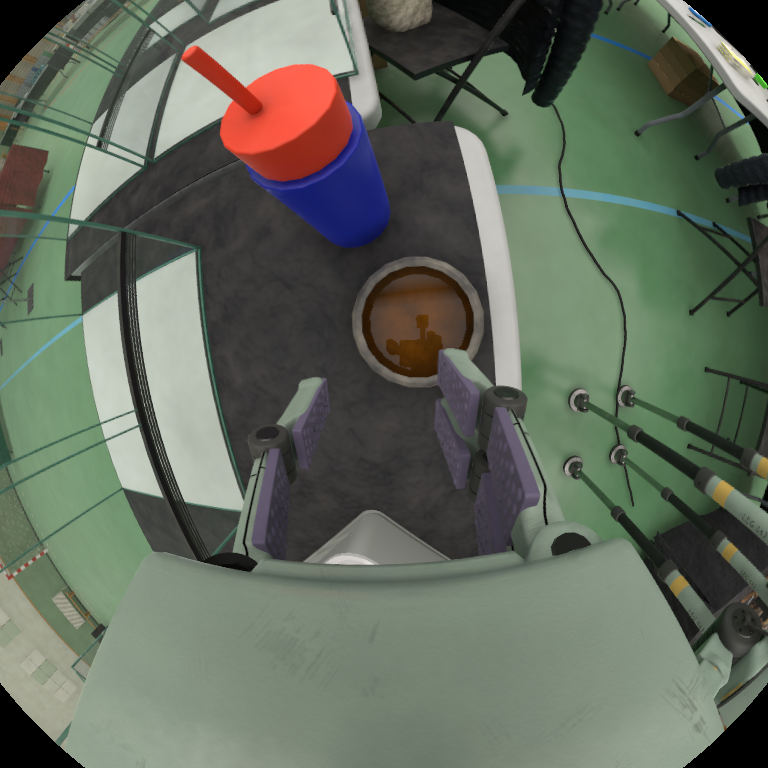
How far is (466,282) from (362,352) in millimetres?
120

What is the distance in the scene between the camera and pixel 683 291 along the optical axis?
2.667 ft

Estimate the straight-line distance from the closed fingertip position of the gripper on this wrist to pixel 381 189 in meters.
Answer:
0.203

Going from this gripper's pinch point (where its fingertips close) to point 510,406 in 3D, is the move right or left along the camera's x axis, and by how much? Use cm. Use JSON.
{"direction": "right", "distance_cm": 3.9}

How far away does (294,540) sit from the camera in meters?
0.397

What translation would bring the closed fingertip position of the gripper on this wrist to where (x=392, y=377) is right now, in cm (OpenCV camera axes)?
(0.9, -1.8, 15.2)

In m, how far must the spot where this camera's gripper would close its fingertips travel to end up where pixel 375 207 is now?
0.194

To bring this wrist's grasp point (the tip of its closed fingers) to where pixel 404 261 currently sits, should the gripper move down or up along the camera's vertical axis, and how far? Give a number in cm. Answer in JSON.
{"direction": "up", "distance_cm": 12.6}

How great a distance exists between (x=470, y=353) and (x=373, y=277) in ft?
0.383

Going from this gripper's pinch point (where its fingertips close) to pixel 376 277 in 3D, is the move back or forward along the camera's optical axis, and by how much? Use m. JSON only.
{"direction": "forward", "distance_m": 0.135}

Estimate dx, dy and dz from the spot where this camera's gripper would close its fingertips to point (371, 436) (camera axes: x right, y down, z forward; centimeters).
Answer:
(-1.4, 5.1, 21.3)

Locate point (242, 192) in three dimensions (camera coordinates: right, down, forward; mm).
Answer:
(-187, -253, 299)

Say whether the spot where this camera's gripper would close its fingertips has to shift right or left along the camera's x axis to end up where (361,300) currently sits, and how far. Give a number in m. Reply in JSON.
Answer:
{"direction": "left", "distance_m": 0.021}

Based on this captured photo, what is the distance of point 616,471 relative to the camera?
103.3 cm

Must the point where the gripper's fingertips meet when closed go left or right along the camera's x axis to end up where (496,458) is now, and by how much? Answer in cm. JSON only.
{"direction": "right", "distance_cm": 3.1}

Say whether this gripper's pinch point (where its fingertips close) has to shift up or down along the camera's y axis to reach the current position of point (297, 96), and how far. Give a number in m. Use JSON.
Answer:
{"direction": "up", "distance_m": 0.162}

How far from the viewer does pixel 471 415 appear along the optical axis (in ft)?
0.318

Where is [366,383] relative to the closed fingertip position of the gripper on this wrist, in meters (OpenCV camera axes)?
(-0.019, -0.012, 0.200)

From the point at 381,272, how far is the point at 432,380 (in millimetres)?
114

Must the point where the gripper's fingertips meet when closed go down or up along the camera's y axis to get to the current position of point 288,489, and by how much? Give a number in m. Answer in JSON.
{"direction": "down", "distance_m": 0.023}
